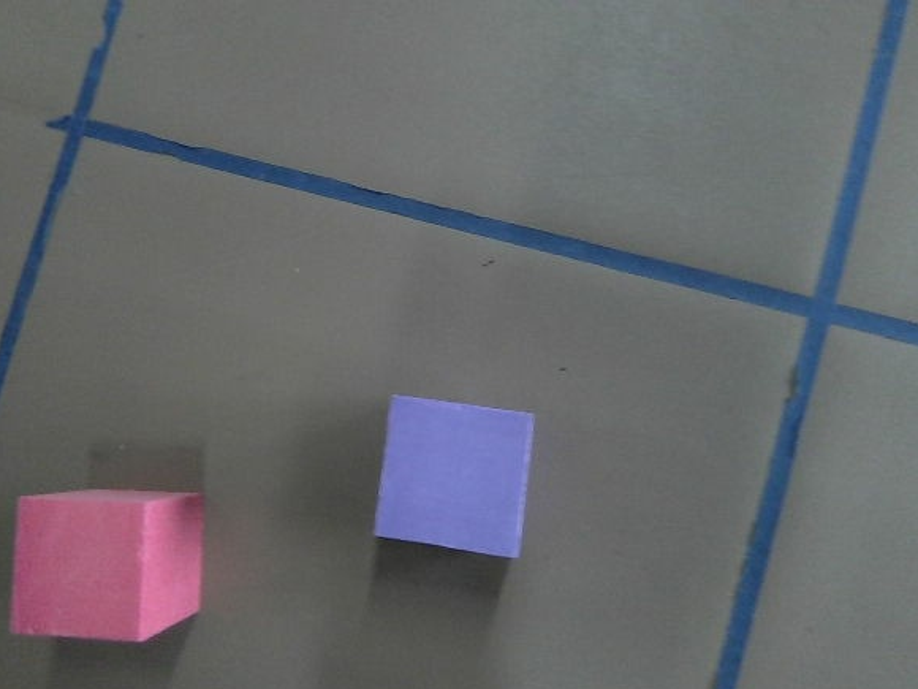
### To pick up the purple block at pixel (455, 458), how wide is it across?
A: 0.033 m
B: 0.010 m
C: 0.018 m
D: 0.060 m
D

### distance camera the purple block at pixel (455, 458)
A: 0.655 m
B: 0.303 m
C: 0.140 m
B

